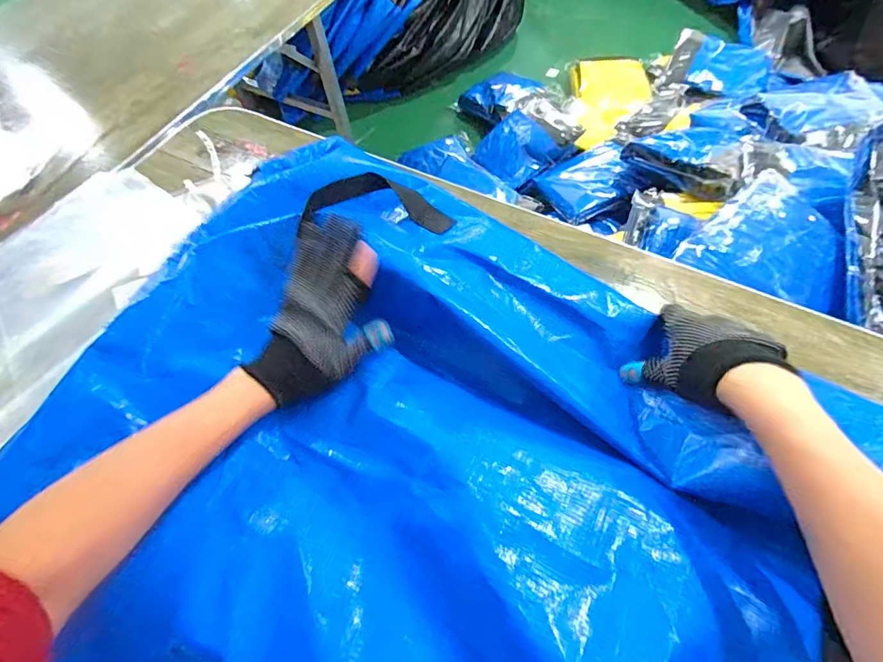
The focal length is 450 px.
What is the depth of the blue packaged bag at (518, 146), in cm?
117.4
